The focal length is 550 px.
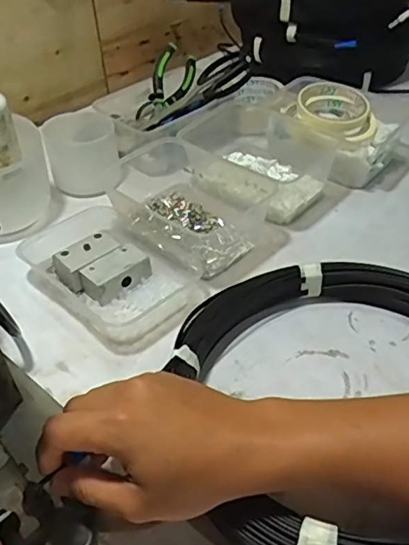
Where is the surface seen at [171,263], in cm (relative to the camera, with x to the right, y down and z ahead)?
(-3.5, -0.9, 57.4)

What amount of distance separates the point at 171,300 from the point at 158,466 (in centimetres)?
24.3

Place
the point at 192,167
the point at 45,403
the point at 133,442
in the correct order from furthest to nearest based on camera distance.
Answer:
the point at 192,167 > the point at 45,403 > the point at 133,442

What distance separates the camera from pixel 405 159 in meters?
0.72

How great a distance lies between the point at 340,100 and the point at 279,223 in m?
0.20

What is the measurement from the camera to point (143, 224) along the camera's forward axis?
609 millimetres

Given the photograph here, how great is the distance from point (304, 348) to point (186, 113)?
0.40 metres

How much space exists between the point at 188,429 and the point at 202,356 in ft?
0.42

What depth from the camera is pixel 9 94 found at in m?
0.90

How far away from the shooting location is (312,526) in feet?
1.06

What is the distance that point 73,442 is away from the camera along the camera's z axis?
31.3 centimetres

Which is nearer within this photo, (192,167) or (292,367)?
(292,367)

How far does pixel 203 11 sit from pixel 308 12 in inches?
14.29

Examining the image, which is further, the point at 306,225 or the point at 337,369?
the point at 306,225

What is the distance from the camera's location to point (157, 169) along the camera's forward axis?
0.70 meters

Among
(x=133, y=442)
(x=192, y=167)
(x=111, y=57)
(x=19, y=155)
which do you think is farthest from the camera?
(x=111, y=57)

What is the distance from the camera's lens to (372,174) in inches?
26.49

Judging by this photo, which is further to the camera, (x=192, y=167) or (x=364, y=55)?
(x=364, y=55)

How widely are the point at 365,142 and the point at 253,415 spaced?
1.392 ft

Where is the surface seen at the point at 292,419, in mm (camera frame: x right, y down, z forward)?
(54, 90, 331)

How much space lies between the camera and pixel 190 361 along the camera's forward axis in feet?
1.42

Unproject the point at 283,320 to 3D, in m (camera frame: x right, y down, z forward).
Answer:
(0.075, 0.045, 0.513)

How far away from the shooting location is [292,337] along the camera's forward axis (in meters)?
0.50
